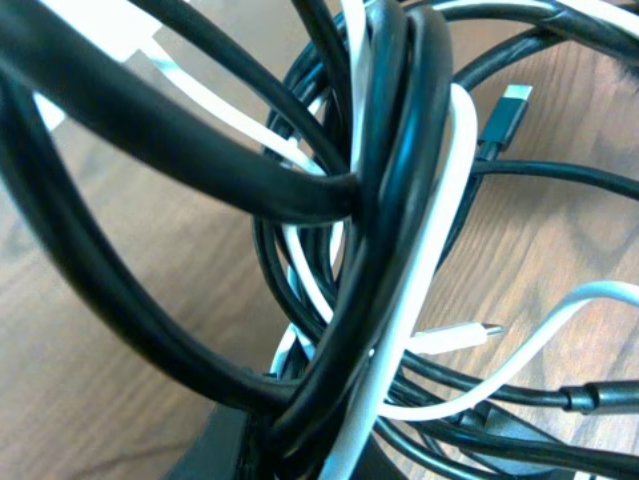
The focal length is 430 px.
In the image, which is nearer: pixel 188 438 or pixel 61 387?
pixel 188 438

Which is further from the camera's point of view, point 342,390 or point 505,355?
point 505,355

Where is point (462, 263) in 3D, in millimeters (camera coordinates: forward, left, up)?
(340, -109, -18)

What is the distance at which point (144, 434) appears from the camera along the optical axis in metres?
0.300

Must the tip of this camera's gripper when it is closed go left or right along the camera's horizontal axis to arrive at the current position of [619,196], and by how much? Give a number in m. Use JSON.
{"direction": "right", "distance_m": 0.242}

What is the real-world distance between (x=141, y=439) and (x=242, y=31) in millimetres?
466

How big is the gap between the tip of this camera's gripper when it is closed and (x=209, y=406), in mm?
238

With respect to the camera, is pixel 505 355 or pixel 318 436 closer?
pixel 318 436

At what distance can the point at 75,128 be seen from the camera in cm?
48.3

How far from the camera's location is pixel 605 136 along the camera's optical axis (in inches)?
15.14

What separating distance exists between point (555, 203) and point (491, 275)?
0.085 meters

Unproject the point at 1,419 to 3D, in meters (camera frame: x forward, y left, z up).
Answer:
(0.317, 0.249, -0.140)

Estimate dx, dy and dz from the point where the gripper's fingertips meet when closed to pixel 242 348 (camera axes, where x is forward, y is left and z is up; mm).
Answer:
(230, 50, -48)

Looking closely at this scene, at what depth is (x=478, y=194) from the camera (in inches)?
14.55

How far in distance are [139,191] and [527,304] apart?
35.6 centimetres

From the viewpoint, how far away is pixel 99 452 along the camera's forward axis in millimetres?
296

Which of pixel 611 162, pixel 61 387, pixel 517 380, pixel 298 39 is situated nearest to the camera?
pixel 517 380

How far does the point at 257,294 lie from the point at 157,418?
0.383 feet

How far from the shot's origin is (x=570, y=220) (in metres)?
0.348

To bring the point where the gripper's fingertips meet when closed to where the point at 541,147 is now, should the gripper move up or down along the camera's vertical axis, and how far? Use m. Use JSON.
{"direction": "up", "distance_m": 0.114}

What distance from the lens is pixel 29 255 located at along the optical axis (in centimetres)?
39.5

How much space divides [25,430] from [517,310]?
37.6cm

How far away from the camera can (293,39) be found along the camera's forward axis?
508 millimetres

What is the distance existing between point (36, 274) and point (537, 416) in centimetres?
42.1

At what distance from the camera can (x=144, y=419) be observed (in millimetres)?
305

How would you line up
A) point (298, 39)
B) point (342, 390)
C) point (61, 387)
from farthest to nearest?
point (298, 39) > point (61, 387) > point (342, 390)

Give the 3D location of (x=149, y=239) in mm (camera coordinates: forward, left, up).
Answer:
(388, 157, 1)
